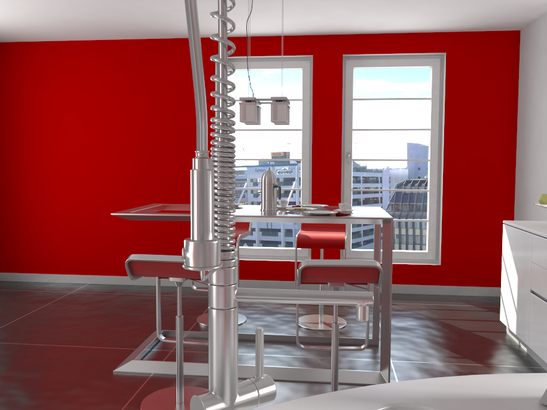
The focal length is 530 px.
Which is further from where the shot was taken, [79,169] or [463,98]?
[79,169]

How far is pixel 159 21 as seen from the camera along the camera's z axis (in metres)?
4.80

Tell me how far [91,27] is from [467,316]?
435 centimetres

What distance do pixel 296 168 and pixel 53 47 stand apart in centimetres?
289

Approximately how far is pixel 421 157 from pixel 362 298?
4.94 m

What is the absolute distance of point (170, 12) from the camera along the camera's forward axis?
4514 millimetres

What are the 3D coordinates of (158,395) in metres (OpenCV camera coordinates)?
(-0.65, 1.07, 2.98)

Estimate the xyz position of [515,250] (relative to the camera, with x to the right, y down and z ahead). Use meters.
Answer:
(1.74, 0.33, 3.83)

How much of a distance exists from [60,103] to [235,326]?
5545mm

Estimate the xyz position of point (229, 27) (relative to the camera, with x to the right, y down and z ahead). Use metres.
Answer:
(-0.42, -1.69, 5.03)

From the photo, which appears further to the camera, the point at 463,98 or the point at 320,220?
the point at 463,98

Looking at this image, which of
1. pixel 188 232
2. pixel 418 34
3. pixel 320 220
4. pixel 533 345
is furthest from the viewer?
pixel 188 232

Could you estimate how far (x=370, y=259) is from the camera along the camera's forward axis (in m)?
5.54

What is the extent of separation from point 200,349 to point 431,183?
2.96m

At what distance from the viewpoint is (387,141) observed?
543cm

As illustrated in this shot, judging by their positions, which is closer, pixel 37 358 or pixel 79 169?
pixel 37 358

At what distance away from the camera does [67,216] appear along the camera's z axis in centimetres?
573

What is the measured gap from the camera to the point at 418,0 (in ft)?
13.7

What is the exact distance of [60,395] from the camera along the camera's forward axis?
9.80 ft

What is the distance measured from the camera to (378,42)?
5.24 m

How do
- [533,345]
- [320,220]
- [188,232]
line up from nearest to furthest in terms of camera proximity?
[320,220] → [533,345] → [188,232]

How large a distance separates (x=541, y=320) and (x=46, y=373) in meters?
3.11

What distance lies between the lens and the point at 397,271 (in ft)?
17.7
